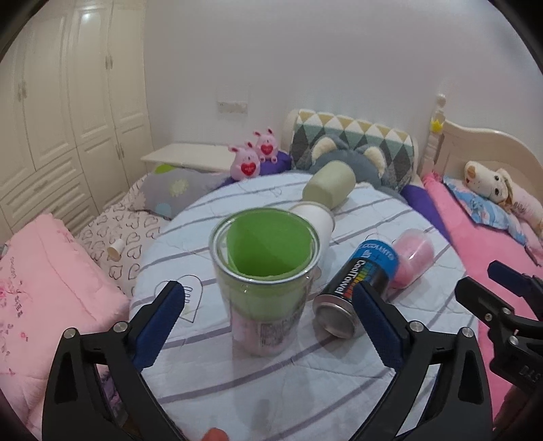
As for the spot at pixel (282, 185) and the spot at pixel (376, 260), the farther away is the spot at pixel (282, 185).
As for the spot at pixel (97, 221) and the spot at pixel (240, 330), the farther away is the spot at pixel (97, 221).
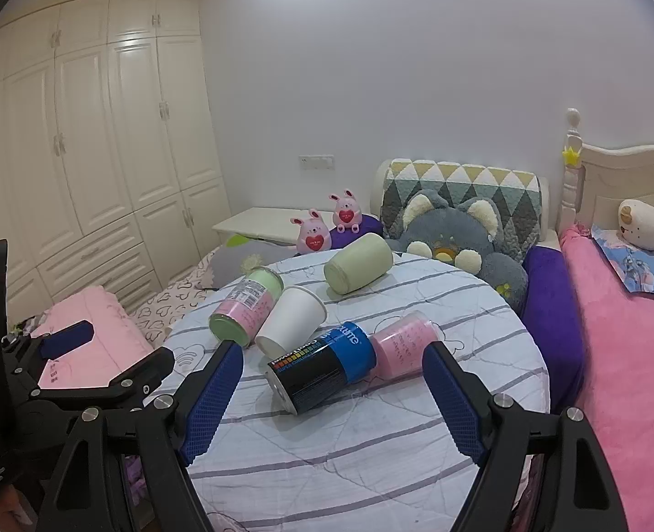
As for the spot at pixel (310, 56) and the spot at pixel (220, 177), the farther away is the spot at pixel (220, 177).
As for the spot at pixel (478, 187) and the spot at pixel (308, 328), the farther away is the spot at pixel (478, 187).
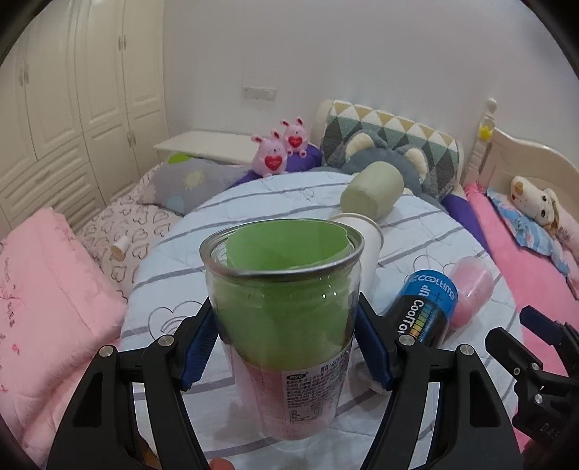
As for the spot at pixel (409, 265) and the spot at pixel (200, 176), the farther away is the spot at pixel (200, 176).
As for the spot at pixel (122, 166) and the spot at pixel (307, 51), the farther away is the spot at pixel (122, 166).
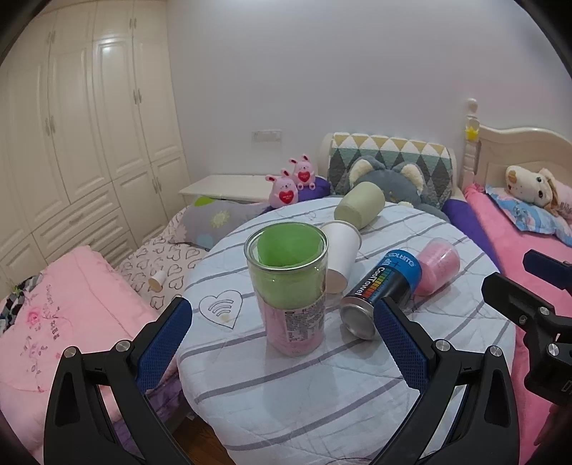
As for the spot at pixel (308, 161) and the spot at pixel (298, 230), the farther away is the spot at pixel (308, 161).
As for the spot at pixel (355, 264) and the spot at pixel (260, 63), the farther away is the spot at pixel (260, 63).
